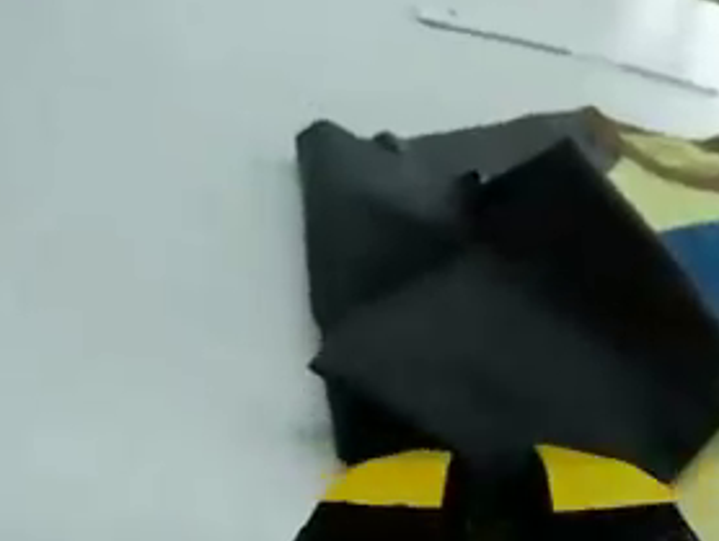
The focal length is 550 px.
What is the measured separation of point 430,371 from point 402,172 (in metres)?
0.09

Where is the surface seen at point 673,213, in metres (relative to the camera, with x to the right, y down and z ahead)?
(0.149, -0.026, 0.231)

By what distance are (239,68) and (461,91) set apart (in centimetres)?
12.6

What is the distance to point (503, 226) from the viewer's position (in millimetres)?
165

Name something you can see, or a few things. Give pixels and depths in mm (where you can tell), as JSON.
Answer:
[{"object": "brown collar", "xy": [678, 148], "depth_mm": 282}, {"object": "white table", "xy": [32, 203], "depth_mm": 183}, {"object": "grey sleeve", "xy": [523, 322]}]

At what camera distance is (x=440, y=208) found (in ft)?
0.59

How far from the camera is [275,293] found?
17.2 centimetres

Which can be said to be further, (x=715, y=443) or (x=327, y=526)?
(x=715, y=443)

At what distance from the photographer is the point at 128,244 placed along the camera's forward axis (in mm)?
178

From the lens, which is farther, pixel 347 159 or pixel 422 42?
pixel 422 42

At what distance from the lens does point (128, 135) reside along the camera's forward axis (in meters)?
0.22

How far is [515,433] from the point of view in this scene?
0.12 metres

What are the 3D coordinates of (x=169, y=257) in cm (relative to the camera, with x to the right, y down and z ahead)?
(-6.4, -0.3, 17.6)

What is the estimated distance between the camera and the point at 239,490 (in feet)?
0.41

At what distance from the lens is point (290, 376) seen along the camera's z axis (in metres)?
0.15

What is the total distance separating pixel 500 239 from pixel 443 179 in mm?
53

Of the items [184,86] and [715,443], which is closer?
[715,443]

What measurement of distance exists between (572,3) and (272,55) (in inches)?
15.56
